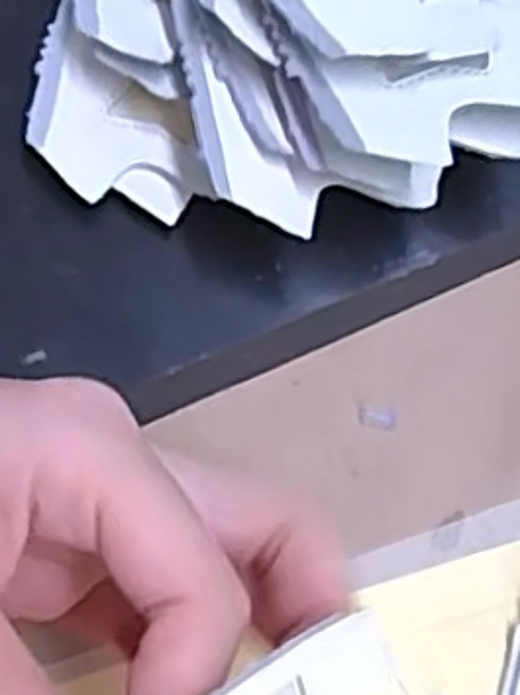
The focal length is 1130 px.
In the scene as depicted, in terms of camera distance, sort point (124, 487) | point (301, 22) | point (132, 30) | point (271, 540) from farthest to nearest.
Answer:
point (132, 30) → point (301, 22) → point (271, 540) → point (124, 487)

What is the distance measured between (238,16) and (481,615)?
157 mm

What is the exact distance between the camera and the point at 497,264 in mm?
307

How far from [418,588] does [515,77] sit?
0.13 metres

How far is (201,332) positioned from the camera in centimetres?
27.7

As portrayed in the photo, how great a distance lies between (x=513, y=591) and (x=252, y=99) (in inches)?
5.44

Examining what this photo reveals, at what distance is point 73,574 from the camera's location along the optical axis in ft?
0.76

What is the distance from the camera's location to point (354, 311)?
0.29m

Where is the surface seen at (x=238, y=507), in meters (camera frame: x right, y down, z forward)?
(-0.004, 0.031, 0.219)

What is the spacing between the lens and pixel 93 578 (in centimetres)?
23.5

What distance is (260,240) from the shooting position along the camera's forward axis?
28.3cm

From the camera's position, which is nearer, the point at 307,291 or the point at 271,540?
the point at 271,540

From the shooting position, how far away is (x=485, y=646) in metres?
0.28

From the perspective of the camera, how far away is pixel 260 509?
221 millimetres

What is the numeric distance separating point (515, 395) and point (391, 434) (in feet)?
0.11

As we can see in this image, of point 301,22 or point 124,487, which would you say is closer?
point 124,487

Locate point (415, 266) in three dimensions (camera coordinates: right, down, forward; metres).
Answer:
(0.039, -0.020, 0.285)

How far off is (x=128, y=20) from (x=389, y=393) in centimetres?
11.5

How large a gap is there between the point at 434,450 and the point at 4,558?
0.13 meters

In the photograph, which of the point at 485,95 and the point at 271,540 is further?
the point at 485,95

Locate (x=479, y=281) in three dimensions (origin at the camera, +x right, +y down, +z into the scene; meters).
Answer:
(0.060, -0.018, 0.306)

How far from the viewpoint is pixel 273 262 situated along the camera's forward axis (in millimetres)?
283

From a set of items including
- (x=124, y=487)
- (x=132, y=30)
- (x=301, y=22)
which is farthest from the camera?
(x=132, y=30)
